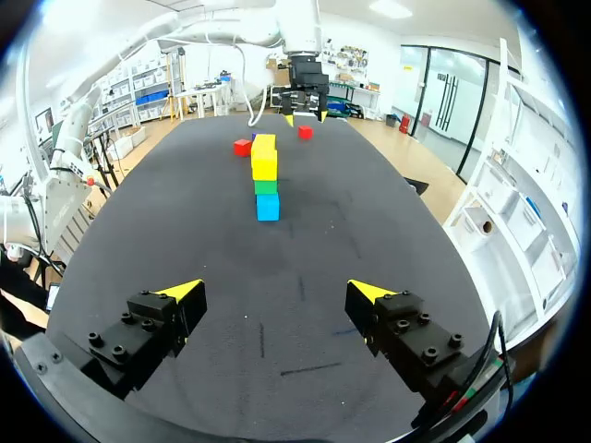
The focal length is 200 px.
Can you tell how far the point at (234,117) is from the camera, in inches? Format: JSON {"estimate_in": 26.6}
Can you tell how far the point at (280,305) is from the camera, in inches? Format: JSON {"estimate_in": 7.3}
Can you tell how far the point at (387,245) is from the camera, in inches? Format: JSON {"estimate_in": 9.8}
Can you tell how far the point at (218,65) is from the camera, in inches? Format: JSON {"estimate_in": 118.2}
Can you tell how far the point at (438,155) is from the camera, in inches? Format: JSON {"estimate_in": 111.5}
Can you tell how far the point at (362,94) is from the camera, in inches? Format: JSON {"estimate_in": 147.5}
